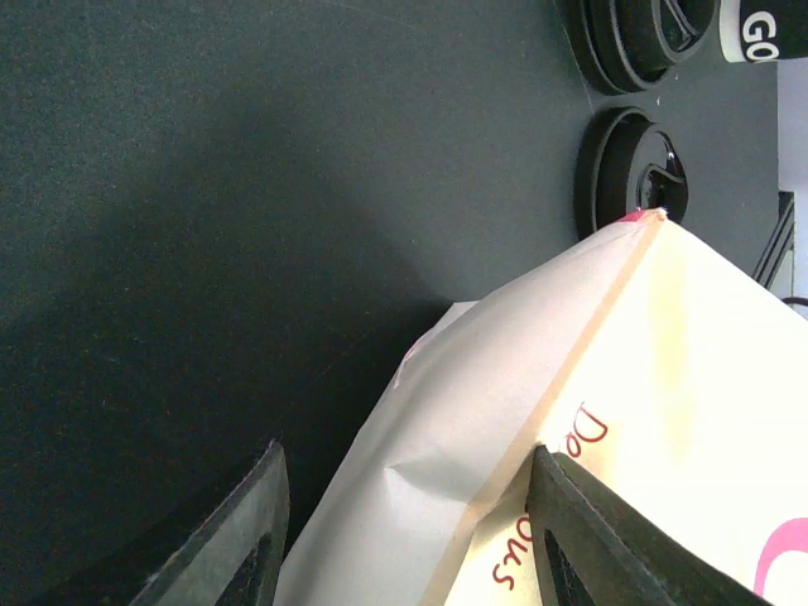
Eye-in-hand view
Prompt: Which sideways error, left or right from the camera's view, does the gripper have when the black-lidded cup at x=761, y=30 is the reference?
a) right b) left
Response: b)

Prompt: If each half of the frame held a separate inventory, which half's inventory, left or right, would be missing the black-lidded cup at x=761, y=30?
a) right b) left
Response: b)

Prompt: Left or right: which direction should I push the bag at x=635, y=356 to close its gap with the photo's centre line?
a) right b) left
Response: b)

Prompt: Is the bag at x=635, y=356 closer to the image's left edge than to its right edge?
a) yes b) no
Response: b)

